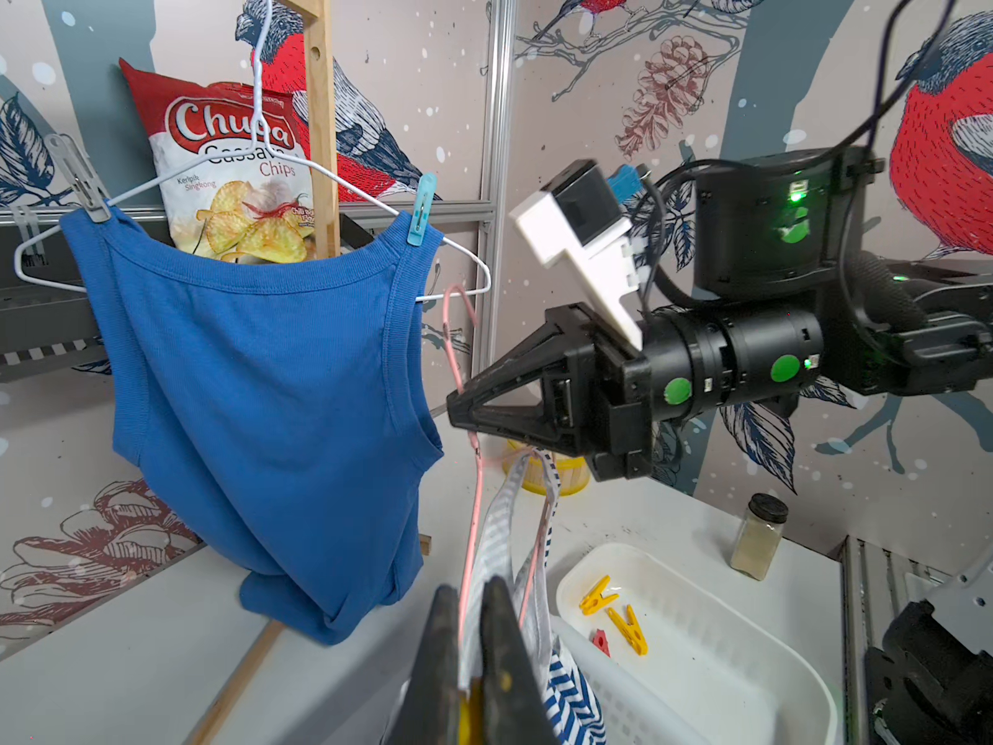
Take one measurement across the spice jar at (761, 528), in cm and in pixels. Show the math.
Actual size ≈ 11.3 cm
Opposite edges: (746, 574), (773, 496)
Size in pixels = √((773 − 746)² + (574 − 496)²) = 83 px
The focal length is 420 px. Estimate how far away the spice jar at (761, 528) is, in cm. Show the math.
Depth = focal length × actual size / size in pixels = 420 × 11.3 / 83 = 57.2 cm
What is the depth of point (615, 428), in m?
0.208
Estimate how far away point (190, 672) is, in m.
0.443
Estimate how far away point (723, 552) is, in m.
0.625
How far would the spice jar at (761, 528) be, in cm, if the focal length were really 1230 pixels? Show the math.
Depth = focal length × actual size / size in pixels = 1230 × 11.3 / 83 = 167.5 cm
